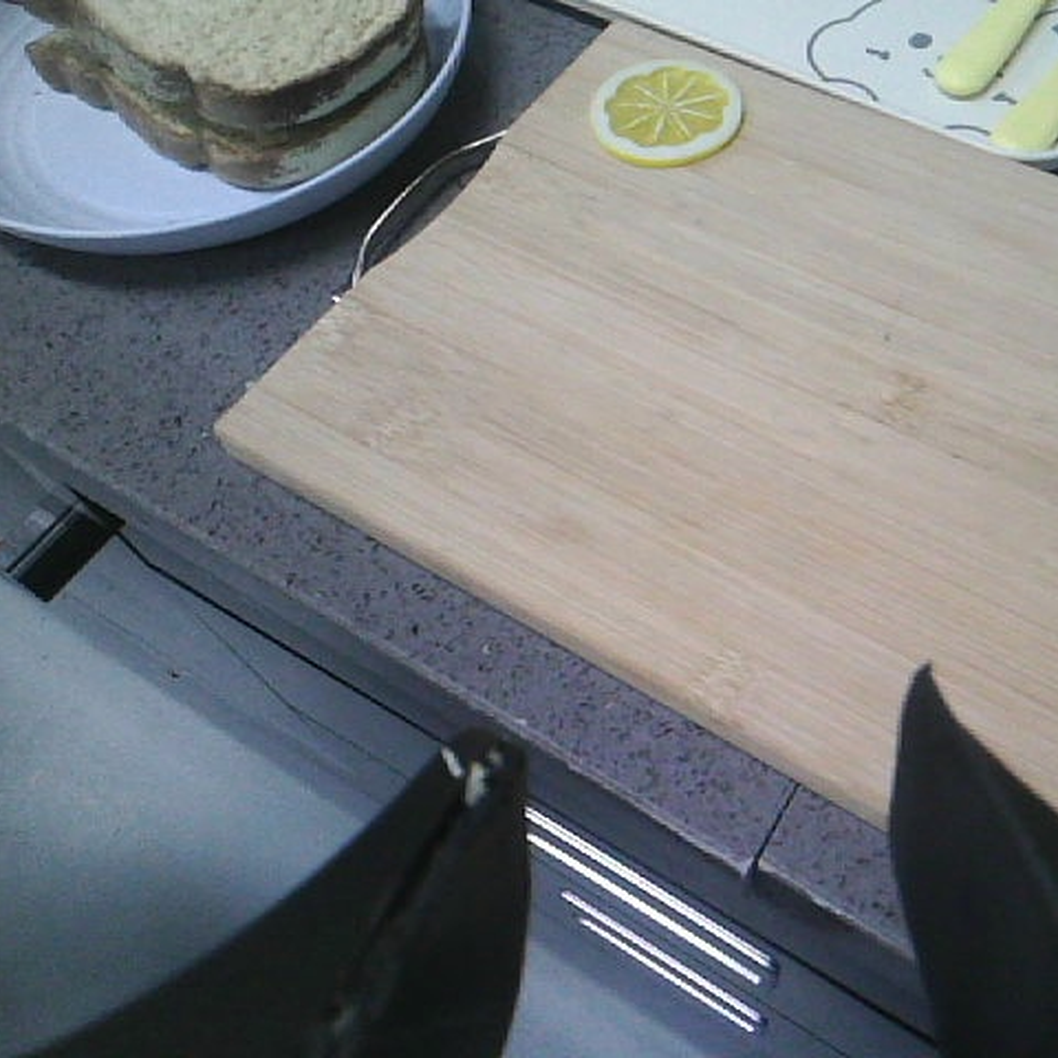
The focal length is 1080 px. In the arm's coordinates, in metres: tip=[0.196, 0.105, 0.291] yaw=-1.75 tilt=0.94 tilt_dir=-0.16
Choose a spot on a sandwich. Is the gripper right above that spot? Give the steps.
Sandwich: at (263, 93)
Spot straight below the gripper: (730, 1033)
Gap right in the picture ~ -0.152 m
Gap up in the picture ~ 0.294 m
Picture right, in the arm's axes = (cos(yaw), sin(yaw)) = (cos(-1.75), sin(-1.75)) = (-0.178, -0.984)
Picture up, in the arm's axes = (-sin(yaw), cos(yaw)) = (0.984, -0.178)
Move = gap right * picture right + gap up * picture up = -0.152 * (-0.178, -0.984) + 0.294 * (0.984, -0.178) = (0.316, 0.097) m
New position = tip + move = (0.196, 0.105) + (0.316, 0.097) = (0.512, 0.202) m
Length of the move = sqrt(0.316**2 + 0.097**2) = 0.331 m
Lined up (within 0.02 m)? 0.331 >= 0.02, so no
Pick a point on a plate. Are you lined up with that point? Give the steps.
Plate: at (73, 181)
Spot straight below the gripper: (730, 1033)
Gap right in the picture ~ -0.247 m
Gap up in the picture ~ 0.307 m
Picture right, in the arm's axes = (cos(yaw), sin(yaw)) = (cos(-1.75), sin(-1.75)) = (-0.178, -0.984)
Picture up, in the arm's axes = (-sin(yaw), cos(yaw)) = (0.984, -0.178)
Move = gap right * picture right + gap up * picture up = -0.247 * (-0.178, -0.984) + 0.307 * (0.984, -0.178) = (0.346, 0.188) m
New position = tip + move = (0.196, 0.105) + (0.346, 0.188) = (0.542, 0.293) m
Length of the move = sqrt(0.346**2 + 0.188**2) = 0.394 m
Lined up (within 0.02 m)? 0.394 >= 0.02, so no
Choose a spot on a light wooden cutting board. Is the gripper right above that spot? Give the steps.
Light wooden cutting board: at (823, 408)
Spot straight below the gripper: (730, 1033)
Gap right in the picture ~ 0.036 m
Gap up in the picture ~ 0.177 m
Picture right, in the arm's axes = (cos(yaw), sin(yaw)) = (cos(-1.75), sin(-1.75)) = (-0.178, -0.984)
Picture up, in the arm's axes = (-sin(yaw), cos(yaw)) = (0.984, -0.178)
Move = gap right * picture right + gap up * picture up = 0.036 * (-0.178, -0.984) + 0.177 * (0.984, -0.178) = (0.168, -0.067) m
New position = tip + move = (0.196, 0.105) + (0.168, -0.067) = (0.364, 0.038) m
Length of the move = sqrt(0.168**2 + (-0.067)**2) = 0.181 m
Lined up (within 0.02 m)? 0.181 >= 0.02, so no
